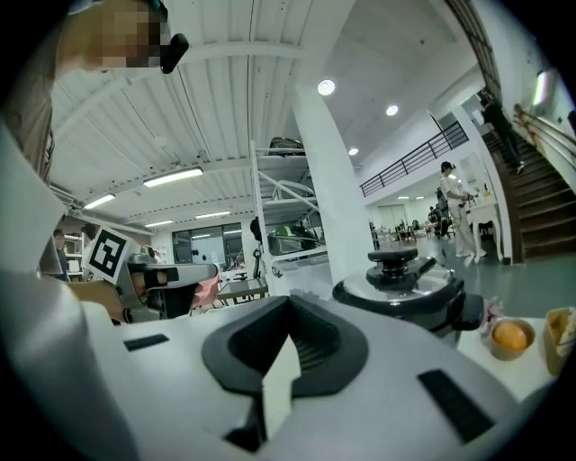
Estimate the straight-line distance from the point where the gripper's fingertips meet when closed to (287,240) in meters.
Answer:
0.934

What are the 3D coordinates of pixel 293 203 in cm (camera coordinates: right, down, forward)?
(5.0, -19.9, 111.7)

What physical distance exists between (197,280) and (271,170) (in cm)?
133.9

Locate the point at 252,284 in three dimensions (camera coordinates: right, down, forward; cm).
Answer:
(-48.7, 80.1, 175.3)

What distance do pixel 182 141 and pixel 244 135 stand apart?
1012 millimetres

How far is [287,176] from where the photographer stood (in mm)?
1501

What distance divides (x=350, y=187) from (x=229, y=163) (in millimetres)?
2381

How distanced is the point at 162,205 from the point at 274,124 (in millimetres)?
4261

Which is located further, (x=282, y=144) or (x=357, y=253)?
(x=282, y=144)

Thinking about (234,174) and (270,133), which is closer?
(270,133)

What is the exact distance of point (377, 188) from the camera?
6.034 metres

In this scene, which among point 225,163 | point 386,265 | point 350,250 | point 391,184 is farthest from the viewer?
point 391,184

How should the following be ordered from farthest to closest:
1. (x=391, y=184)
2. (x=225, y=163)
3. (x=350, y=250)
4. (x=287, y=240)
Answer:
1. (x=391, y=184)
2. (x=225, y=163)
3. (x=287, y=240)
4. (x=350, y=250)

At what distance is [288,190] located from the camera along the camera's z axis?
1.038 meters

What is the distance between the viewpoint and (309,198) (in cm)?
109.5

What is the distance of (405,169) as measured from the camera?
14.700 feet

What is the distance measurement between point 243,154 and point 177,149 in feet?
3.883

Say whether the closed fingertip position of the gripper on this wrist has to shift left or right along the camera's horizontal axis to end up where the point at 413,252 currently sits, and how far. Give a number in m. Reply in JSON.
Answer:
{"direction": "right", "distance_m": 0.214}

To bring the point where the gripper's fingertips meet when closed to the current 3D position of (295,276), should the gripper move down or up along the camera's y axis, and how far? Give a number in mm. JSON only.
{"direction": "down", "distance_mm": 350}

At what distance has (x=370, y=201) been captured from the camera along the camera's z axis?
6378 mm

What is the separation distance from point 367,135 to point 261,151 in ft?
22.656

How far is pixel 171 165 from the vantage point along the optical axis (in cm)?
197.0

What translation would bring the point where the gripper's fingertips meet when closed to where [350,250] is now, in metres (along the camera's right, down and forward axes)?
(0.405, 0.099, 0.703)

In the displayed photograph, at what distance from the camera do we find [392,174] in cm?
507.9

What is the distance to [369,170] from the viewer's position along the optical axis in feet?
20.652

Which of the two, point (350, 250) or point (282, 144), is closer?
point (350, 250)

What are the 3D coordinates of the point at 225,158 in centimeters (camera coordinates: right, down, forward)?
(-120.2, -133.0, 231.8)
